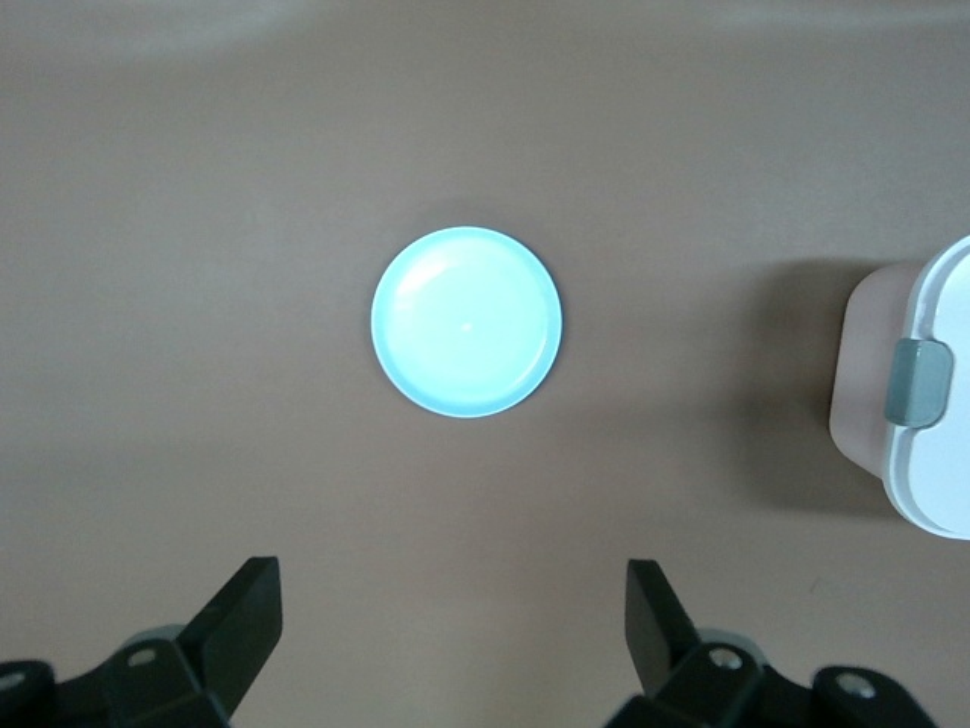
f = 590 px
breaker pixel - not in the image
the blue plate z distance from camera - 58.3 cm
